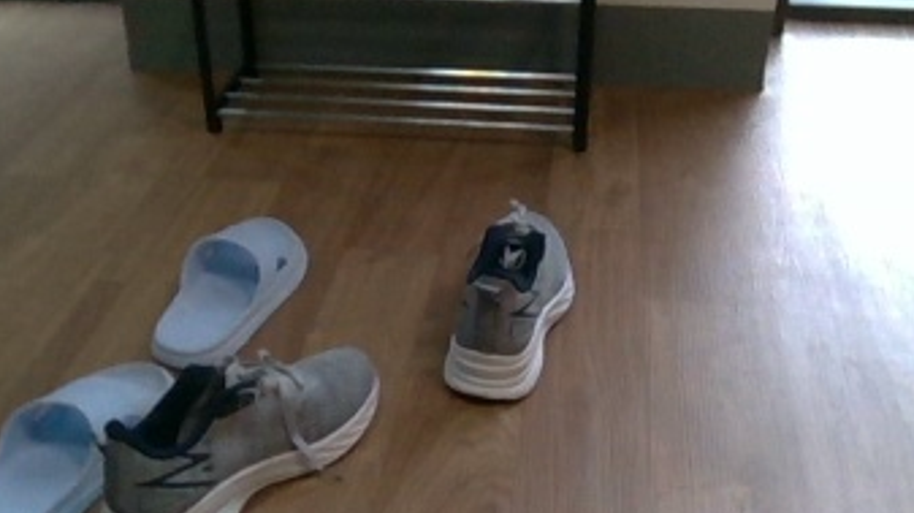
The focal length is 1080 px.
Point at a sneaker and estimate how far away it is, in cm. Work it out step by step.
Pixel: (240, 427)
Endpoints: (180, 379), (259, 489)
Span in the image = √((259 − 180)² + (489 − 379)²) = 135 px
Real span ≈ 10.5 cm
Distance from the camera = focal length × real span ÷ span in the image = 1080 × 10.5 ÷ 135 = 84.0 cm
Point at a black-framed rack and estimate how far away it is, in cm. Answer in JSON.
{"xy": [457, 93], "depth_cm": 161.3}
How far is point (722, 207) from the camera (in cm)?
129.0
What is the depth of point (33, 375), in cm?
101.8
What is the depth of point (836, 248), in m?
1.205
